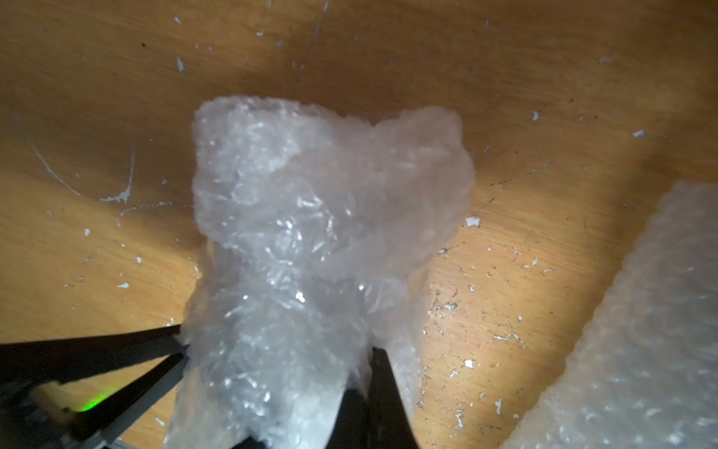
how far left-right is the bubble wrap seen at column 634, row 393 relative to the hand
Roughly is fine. 0.10 m to the right
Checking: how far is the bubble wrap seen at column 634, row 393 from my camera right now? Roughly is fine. 0.09 m
